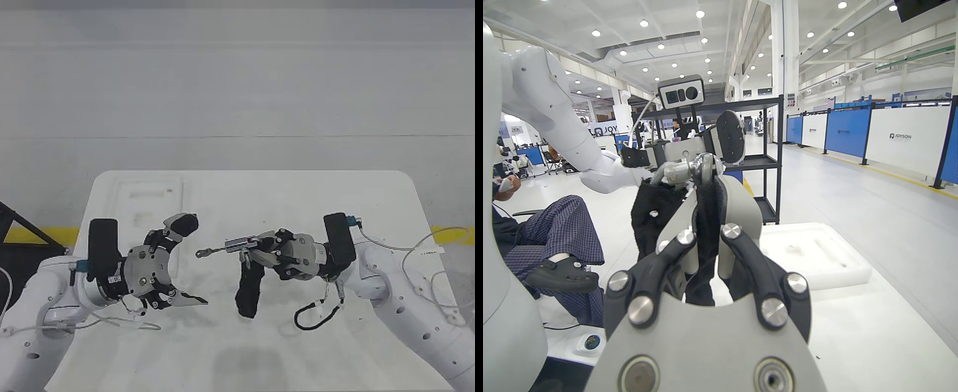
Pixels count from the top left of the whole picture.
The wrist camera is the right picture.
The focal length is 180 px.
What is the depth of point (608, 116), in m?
5.231
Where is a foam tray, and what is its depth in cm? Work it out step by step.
Location: (817, 248)
Edge pixels: (777, 225), (855, 285)
Apparent size = sqrt((855 - 777)**2 + (285 - 225)**2) = 98 px
Real size ~ 25.0 cm
Depth = focal length * real size / apparent size = 180 * 25.0 / 98 = 45.9 cm
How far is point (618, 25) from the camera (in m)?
3.822
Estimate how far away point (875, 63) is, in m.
4.207
